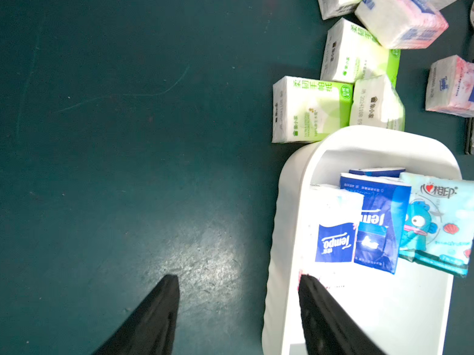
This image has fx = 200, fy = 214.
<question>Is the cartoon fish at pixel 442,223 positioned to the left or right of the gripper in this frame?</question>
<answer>I'm going with right.</answer>
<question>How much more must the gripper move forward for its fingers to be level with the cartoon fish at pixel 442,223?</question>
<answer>It's 65 millimeters.</answer>
